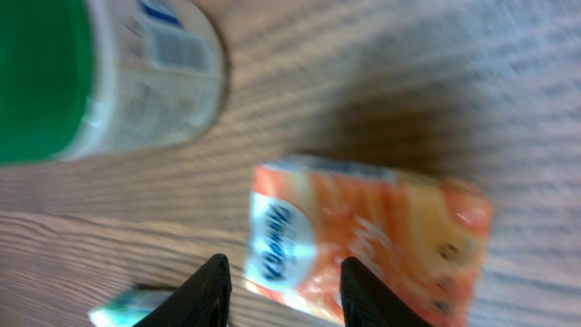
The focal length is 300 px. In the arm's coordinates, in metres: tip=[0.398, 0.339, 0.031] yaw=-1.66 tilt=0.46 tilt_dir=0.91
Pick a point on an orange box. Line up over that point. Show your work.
Orange box: at (381, 237)
Going straight down, the gripper lands at: (296, 258)
Error right in the picture ≈ 0.028 m
Error up in the picture ≈ 0.013 m
Picture right, in the arm's axes = (cos(yaw), sin(yaw)) = (cos(-1.66), sin(-1.66)) = (-0.089, -0.996)
Picture up, in the arm's axes = (-sin(yaw), cos(yaw)) = (0.996, -0.089)
Move = error right · picture right + error up · picture up = 0.028 · (-0.089, -0.996) + 0.013 · (0.996, -0.089) = (0.010, -0.029) m
Goal = tip + move = (0.398, 0.339) + (0.010, -0.029) = (0.408, 0.310) m
Length of the move = √(0.010² + (-0.029)²) = 0.031 m
Lined up to begin with (within 0.02 m)? 0.031 ≥ 0.02, so no
